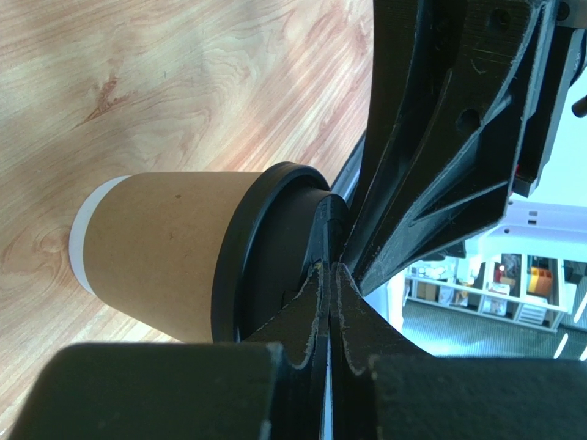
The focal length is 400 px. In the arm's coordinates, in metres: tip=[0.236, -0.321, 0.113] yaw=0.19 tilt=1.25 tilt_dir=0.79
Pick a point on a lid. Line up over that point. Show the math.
Lid: pixel (252, 256)
Going straight down, the gripper lands at: (118, 234)
Offset right in the picture ≈ -0.028 m, ignoring height (the point only appears right of the landing spot because of the viewpoint)
Offset up in the picture ≈ 0.015 m, ignoring height (the point only appears below the landing spot because of the viewpoint)
Picture right, in the arm's axes = (cos(yaw), sin(yaw)) = (cos(0.19), sin(0.19)) = (0.982, 0.189)
Picture up, in the arm's axes = (-sin(yaw), cos(yaw)) = (-0.189, 0.982)
Move = offset right × picture right + offset up × picture up = -0.028 × (0.982, 0.189) + 0.015 × (-0.189, 0.982) = (-0.030, 0.009) m
New position = tip + move = (0.236, -0.321) + (-0.030, 0.009) = (0.206, -0.312) m
Distance to move = √((-0.030)² + 0.009²) = 0.031 m
Lined up before the move (within 0.02 m)? 0.031 ≥ 0.02, so no
